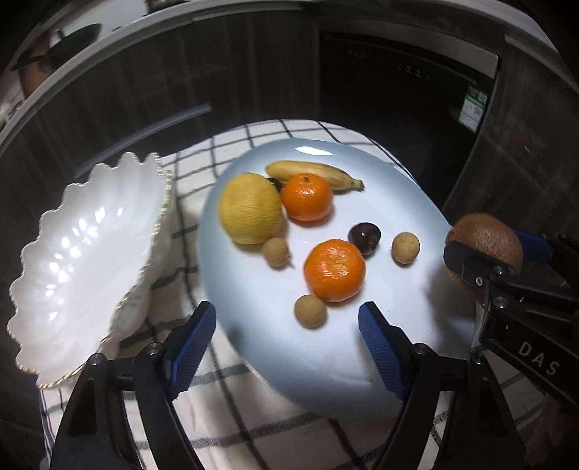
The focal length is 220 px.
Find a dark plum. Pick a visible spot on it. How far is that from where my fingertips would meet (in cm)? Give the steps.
Where the fingertips would meet: at (286, 303), depth ~ 13.1 cm
Dark plum: at (364, 235), depth ~ 17.4 cm
Forward = object depth - fingertip depth = 17.4 - 13.1 = 4.3 cm
Right of the fingertips ~ 6.4 cm
Down from the fingertips ~ -4.3 cm
Distance = sqrt(forward**2 + right**2 + down**2) = sqrt(4.3**2 + 6.4**2 + (-4.3)**2) = 8.8 cm
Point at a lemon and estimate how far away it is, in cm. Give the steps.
Position in the image: (250, 203)
Edges: (219, 212), (280, 204)
Span in the image = sqrt((280 - 219)**2 + (212 - 204)**2) = 62 px
Physical span ~ 5.0 cm
Depth = focal length * physical span / span in the image = 220 * 5.0 / 62 = 17.7 cm
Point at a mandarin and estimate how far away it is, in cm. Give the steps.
Position in the image: (334, 268)
Edges: (307, 284), (362, 256)
Span in the image = sqrt((362 - 307)**2 + (284 - 256)**2) = 62 px
Physical span ~ 4.4 cm
Depth = focal length * physical span / span in the image = 220 * 4.4 / 62 = 15.6 cm
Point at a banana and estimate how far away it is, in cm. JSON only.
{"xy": [282, 170], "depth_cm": 22.9}
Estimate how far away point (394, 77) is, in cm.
37.3
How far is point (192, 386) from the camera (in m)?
0.14
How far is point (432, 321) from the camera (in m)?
0.15
